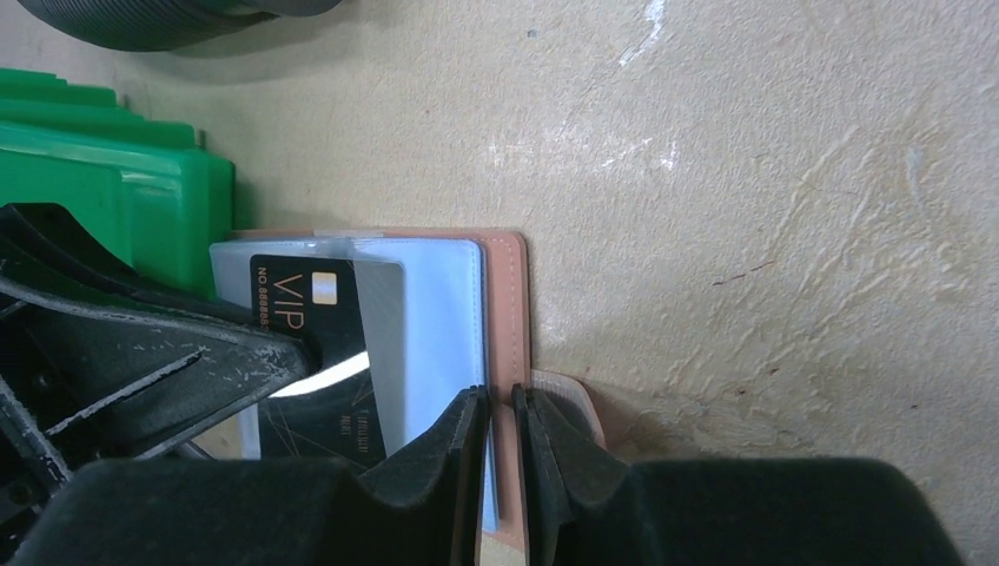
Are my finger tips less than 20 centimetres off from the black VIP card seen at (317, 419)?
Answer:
yes
